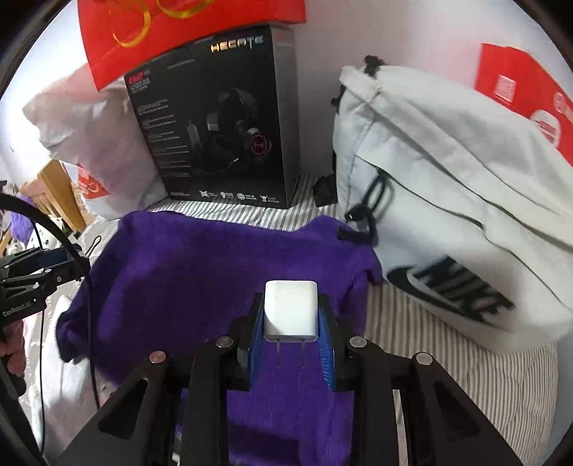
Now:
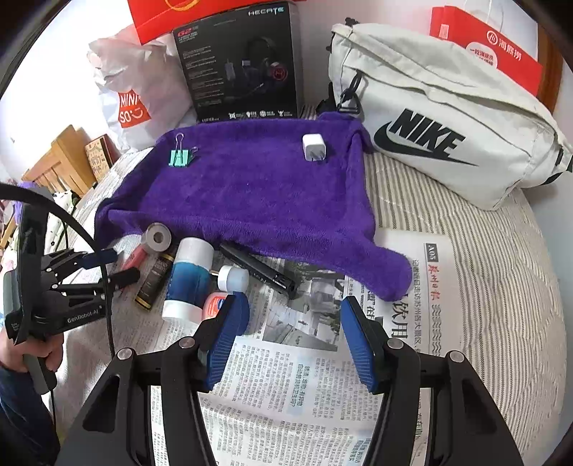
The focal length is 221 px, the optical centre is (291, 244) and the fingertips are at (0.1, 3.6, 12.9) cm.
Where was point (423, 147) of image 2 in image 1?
[453, 303]
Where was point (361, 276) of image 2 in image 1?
out of view
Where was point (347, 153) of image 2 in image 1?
[345, 300]
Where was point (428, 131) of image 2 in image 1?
[468, 289]
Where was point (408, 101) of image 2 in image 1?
[452, 238]
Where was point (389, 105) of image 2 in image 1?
[421, 241]
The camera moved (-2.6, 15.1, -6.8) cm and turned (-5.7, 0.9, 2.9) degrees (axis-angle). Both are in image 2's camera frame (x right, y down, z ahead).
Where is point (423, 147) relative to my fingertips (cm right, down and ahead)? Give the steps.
Same point in image 1: (453, 303)
Lens distortion: too large to triangulate
Depth ≈ 22.1 cm
Right of the camera ≈ 16.6 cm
Down from the camera ≈ -12.2 cm
Offset = (right, down, depth) − fingertips = (16.6, -12.2, 22.1) − (0.1, 3.6, 12.9) = (16.5, -15.8, 9.2) cm
Would the fingertips close on that exact spot? no
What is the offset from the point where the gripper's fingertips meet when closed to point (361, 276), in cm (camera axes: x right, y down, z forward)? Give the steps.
Same point in image 1: out of view, so can't triangulate
Depth ≈ 17.7 cm
Right of the camera ≈ 5.9 cm
Down from the camera ≈ 2.7 cm
Offset = (right, down, depth) − fingertips = (5.9, 2.7, 17.7) − (0.1, 3.6, 12.9) = (5.8, -0.9, 4.8) cm
Would the fingertips close on that exact spot? no
